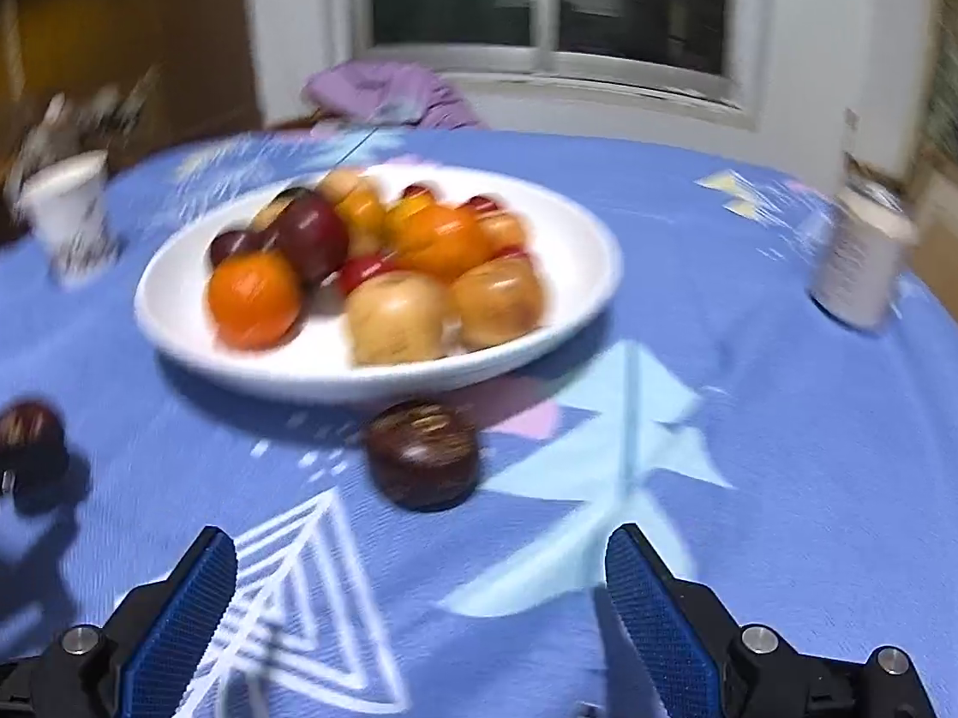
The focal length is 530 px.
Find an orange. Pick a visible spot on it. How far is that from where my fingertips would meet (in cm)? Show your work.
Where the fingertips would meet: at (428, 536), depth ≈ 12.9 cm
Orange: at (250, 290), depth ≈ 22.4 cm
Forward = object depth - fingertip depth = 22.4 - 12.9 = 9.5 cm
Right of the fingertips ≈ -7.8 cm
Down from the fingertips ≈ -8.1 cm
Total distance = √(forward² + right² + down²) = √(9.5² + (-7.8)² + (-8.1)²) = 14.7 cm
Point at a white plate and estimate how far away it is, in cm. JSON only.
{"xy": [574, 248], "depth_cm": 28.0}
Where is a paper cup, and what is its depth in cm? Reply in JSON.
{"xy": [60, 201], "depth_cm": 29.4}
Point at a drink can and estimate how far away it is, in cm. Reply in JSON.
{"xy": [859, 267], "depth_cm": 23.9}
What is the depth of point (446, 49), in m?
1.268
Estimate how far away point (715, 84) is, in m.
1.096
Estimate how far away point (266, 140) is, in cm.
60.6
